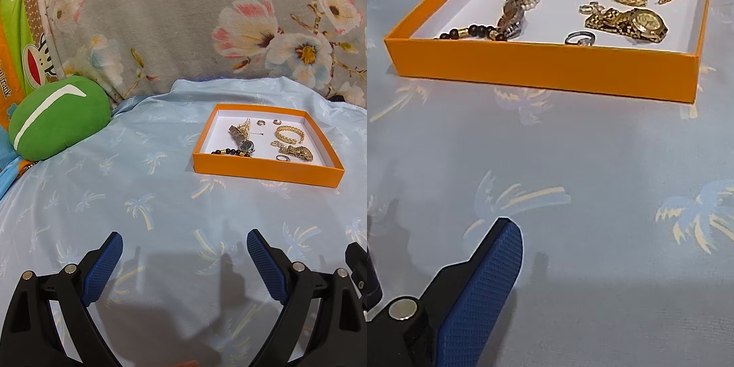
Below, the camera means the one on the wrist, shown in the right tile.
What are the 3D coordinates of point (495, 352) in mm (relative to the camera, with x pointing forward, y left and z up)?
(144, 23, -62)

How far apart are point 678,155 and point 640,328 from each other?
0.278ft

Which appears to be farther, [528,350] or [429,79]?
[429,79]

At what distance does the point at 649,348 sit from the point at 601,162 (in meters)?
0.090

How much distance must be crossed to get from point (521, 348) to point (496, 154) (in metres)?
0.099

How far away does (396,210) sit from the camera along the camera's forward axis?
196mm

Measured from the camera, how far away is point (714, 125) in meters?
0.191

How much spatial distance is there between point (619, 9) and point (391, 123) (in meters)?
0.178

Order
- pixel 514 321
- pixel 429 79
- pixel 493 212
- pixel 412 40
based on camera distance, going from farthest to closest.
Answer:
pixel 429 79
pixel 412 40
pixel 493 212
pixel 514 321

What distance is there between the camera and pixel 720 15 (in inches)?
9.77

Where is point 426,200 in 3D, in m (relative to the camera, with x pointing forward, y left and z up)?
(0.197, 0.061, -0.010)

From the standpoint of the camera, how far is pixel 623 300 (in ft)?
0.481

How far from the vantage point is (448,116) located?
23.4cm

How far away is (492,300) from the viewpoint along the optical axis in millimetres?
102

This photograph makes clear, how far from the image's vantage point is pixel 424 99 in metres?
0.250

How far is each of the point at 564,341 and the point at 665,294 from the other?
4.0 cm

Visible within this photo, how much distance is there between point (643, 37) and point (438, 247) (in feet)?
0.582

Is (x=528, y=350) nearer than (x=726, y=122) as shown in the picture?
Yes

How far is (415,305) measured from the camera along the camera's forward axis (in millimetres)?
82

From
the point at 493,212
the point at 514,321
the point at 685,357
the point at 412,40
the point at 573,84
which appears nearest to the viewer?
the point at 685,357

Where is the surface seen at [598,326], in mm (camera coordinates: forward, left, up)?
(143, -15, -52)

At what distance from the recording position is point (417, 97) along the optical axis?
0.254 meters

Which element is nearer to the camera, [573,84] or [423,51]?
[573,84]
